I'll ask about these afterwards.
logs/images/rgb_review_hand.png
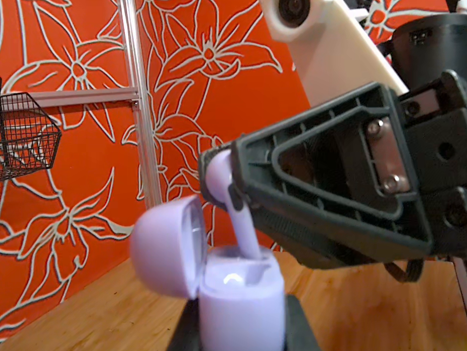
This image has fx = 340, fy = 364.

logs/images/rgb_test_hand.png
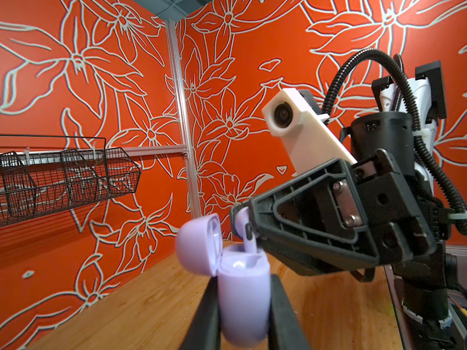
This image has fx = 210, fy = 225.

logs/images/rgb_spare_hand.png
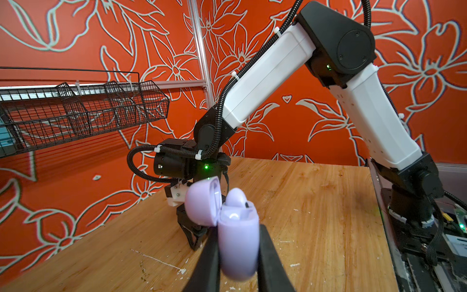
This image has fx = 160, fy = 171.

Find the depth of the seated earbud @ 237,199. 8.5 cm
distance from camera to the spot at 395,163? 30.9 cm
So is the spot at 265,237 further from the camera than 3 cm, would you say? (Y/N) Y
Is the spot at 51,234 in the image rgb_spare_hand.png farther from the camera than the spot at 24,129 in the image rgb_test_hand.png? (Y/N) N
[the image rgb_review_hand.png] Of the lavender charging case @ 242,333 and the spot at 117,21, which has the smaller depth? The lavender charging case @ 242,333
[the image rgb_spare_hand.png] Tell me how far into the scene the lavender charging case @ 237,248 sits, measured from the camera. 7.0 cm
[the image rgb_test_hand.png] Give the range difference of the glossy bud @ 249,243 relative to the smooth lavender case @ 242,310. 2.3 cm
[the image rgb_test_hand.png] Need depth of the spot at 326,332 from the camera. 38.4 cm
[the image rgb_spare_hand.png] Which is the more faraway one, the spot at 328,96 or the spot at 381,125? The spot at 328,96
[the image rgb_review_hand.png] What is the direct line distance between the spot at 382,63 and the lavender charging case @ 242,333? 13.5 cm
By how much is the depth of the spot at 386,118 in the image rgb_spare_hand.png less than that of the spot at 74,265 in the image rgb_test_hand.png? 31.7 cm
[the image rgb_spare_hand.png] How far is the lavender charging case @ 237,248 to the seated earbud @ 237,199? 2.1 cm
